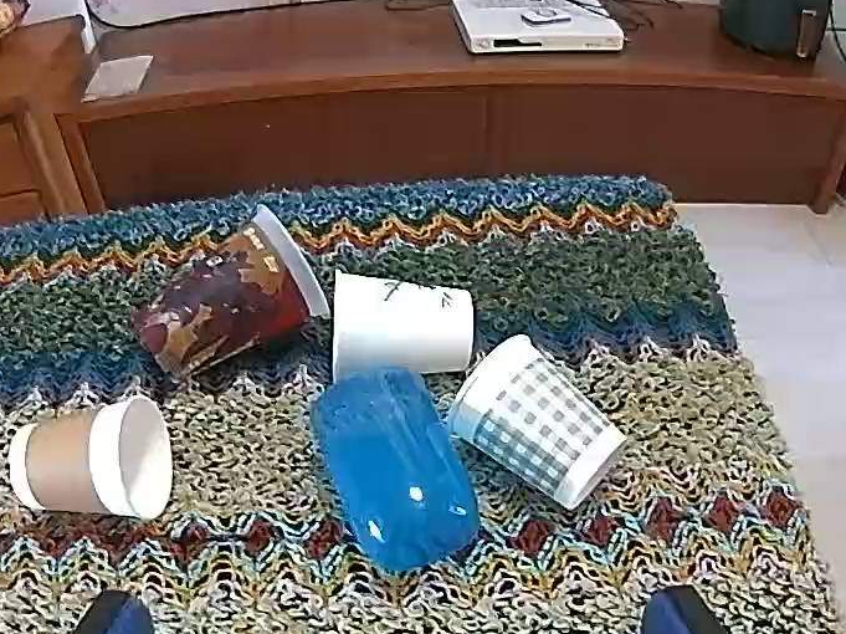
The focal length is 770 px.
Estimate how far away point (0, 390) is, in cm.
51.5
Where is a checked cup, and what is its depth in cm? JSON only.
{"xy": [538, 419], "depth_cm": 40.9}
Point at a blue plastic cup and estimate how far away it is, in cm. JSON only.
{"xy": [395, 468], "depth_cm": 39.9}
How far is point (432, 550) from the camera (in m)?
0.399
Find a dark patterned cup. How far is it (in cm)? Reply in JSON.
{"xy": [229, 308], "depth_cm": 47.8}
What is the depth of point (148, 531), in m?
0.431
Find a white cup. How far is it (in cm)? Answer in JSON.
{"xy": [403, 322], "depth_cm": 46.3}
